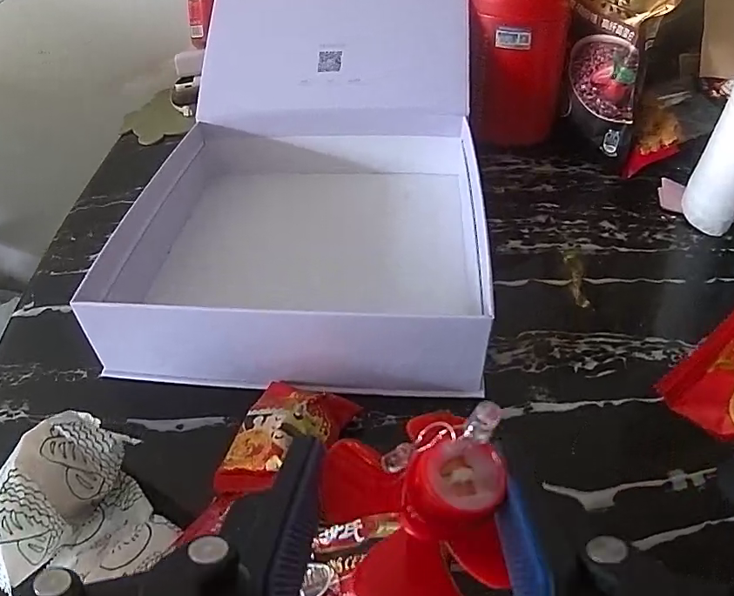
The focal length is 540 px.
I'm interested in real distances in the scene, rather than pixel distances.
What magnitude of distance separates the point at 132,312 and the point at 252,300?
0.092 meters

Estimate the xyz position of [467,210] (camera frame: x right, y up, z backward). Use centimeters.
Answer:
(7.0, 6.2, -36.9)

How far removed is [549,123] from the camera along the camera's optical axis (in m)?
0.463

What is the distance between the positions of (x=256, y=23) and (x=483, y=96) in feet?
0.685

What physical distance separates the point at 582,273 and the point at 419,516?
28.8 centimetres

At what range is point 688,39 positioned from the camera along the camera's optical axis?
43.6cm

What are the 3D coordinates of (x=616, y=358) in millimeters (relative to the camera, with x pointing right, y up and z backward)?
(146, -36, -290)

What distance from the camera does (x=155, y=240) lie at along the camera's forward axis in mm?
354

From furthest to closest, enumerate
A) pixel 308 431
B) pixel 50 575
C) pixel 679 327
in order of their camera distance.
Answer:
pixel 679 327, pixel 308 431, pixel 50 575

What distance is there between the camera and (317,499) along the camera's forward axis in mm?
105

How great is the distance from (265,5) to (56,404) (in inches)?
13.96

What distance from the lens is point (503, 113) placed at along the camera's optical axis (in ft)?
1.467

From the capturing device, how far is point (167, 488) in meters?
0.243

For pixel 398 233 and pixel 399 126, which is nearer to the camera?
pixel 398 233

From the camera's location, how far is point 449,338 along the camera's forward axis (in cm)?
24.9

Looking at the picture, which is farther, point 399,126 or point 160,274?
point 399,126

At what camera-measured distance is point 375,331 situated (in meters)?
0.249
